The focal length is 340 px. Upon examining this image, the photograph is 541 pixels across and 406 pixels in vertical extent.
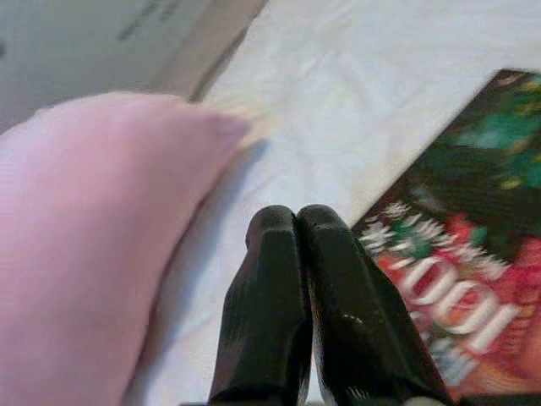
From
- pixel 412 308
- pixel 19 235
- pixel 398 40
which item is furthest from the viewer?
pixel 398 40

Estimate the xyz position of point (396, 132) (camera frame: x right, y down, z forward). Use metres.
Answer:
(0.089, -0.048, 0.241)

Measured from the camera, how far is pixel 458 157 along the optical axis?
0.191m

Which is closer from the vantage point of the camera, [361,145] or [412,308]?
[412,308]

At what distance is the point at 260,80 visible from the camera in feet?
1.373

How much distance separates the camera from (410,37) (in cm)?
30.1

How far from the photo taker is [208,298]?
248 mm

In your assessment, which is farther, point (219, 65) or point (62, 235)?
point (219, 65)

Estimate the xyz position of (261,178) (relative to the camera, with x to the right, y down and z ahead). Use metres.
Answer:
(-0.008, -0.019, 0.298)

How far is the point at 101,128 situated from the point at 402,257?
0.211 m

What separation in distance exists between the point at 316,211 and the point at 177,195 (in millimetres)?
190

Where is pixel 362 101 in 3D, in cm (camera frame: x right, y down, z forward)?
(7.7, -8.2, 28.4)

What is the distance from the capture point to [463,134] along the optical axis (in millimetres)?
198

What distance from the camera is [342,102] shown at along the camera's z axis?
297 mm

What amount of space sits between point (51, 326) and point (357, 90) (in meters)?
0.279

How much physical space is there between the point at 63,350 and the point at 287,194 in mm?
174

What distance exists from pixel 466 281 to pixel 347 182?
0.103 m

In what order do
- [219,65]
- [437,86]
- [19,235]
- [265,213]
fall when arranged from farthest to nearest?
1. [219,65]
2. [437,86]
3. [19,235]
4. [265,213]

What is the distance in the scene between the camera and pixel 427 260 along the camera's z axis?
0.168 meters

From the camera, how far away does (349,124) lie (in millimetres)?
275

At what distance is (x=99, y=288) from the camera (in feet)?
0.689

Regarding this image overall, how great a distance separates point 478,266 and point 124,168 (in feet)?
0.702

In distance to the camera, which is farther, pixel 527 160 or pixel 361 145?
pixel 361 145
